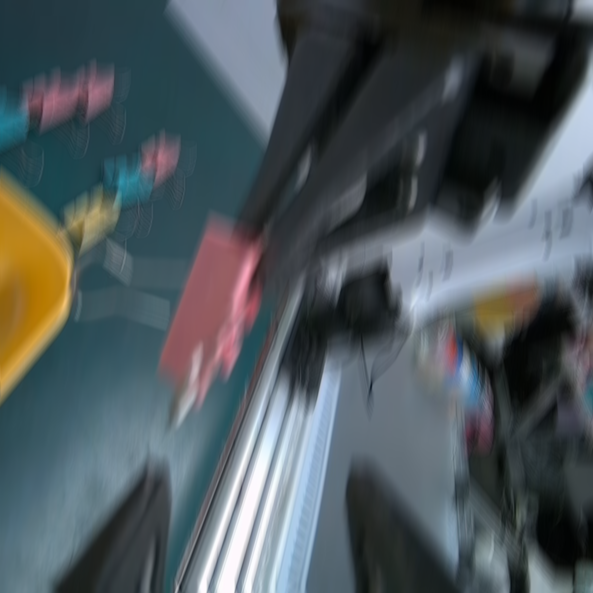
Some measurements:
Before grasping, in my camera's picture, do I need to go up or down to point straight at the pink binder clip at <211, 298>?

Up

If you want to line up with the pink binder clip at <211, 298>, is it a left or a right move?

Left

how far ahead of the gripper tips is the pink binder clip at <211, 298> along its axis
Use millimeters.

32 millimetres

